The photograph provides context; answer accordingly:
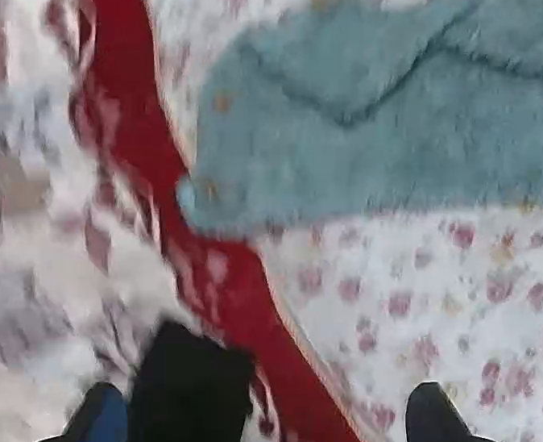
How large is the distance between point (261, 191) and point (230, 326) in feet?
0.527

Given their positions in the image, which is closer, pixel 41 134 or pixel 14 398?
pixel 14 398

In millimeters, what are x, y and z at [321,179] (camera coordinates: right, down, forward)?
(57, -47, 566)

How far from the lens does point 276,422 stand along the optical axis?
0.511m

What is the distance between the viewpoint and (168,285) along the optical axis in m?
0.522

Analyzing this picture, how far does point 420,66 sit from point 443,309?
27.8 centimetres

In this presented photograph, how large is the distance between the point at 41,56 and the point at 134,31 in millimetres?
141

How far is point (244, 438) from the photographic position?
47.4 cm

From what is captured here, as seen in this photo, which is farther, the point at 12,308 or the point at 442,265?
the point at 442,265

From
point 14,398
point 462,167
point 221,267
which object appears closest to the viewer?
point 14,398

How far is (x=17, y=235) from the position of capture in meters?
0.458

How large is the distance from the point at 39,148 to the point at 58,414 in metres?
0.316

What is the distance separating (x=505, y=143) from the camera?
1.627 ft

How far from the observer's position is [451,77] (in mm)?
519

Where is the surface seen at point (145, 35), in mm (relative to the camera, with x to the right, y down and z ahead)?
(-171, -259, 639)

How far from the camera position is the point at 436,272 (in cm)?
54.4

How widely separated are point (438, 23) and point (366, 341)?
370 millimetres

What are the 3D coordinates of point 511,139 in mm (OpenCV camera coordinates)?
(260, -92, 492)

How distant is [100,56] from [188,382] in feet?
1.372

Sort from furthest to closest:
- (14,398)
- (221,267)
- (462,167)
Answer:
(221,267), (462,167), (14,398)

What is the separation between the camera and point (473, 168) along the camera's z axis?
1.700ft

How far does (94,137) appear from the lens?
1.966ft

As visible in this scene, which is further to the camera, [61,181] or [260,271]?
[260,271]
